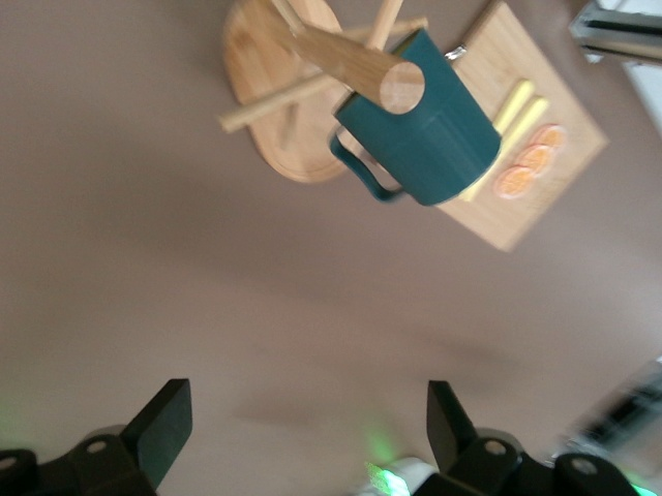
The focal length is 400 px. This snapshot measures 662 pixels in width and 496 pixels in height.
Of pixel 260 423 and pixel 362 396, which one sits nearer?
pixel 260 423

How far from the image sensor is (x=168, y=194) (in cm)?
47.8

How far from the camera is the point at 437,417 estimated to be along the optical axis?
0.14 meters

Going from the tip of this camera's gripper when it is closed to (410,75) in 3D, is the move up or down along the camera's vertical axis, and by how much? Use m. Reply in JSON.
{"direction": "up", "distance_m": 0.146}

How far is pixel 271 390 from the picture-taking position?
73.6 cm

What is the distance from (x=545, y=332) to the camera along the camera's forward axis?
954mm

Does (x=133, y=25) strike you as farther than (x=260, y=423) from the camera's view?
No

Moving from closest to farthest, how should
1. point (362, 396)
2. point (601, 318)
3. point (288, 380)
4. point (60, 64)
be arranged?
point (60, 64) < point (288, 380) < point (362, 396) < point (601, 318)

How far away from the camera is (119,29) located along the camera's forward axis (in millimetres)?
377

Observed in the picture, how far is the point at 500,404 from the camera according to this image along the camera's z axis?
3.569 feet

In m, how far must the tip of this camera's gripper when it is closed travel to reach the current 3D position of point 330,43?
0.21

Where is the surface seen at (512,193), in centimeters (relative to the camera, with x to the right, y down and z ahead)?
(28.5, -9.4, 63.9)

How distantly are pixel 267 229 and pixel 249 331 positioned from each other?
0.19m

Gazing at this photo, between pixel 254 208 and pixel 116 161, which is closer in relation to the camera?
pixel 116 161

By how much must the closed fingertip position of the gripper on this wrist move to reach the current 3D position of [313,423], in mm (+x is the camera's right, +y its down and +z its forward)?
(-32, 297, 675)

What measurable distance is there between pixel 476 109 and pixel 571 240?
2.148 ft

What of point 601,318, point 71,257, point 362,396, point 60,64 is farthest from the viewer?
point 601,318

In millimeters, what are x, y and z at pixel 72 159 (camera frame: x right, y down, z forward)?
(-279, -99, 423)

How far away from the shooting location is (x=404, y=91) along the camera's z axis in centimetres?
19.2

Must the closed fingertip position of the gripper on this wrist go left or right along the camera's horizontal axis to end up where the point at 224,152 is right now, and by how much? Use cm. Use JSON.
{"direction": "left", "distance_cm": 11.9}

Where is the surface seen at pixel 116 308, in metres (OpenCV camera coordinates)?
(-0.294, 0.076, 0.537)

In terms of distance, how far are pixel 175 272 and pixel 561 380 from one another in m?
1.10

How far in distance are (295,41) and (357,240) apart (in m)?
0.34

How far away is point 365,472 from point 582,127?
0.93m

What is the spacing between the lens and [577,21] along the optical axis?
52.7cm

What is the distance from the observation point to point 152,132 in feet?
1.43

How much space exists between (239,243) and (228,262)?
34mm
